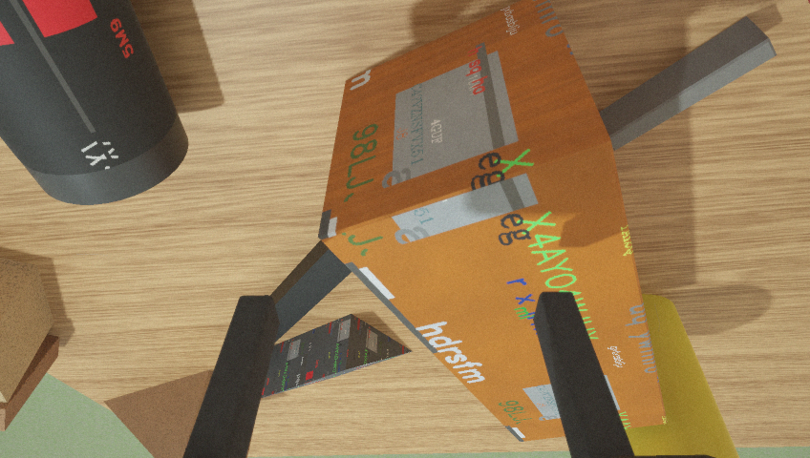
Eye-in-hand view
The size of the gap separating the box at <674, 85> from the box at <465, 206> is 0.7 cm.
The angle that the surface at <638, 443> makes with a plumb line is 0°.
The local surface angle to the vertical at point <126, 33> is 3°.
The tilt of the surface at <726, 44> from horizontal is 90°.
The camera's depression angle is 41°.
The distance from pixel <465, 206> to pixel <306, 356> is 25.6 cm.
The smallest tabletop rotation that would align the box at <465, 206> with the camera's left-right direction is 64°.
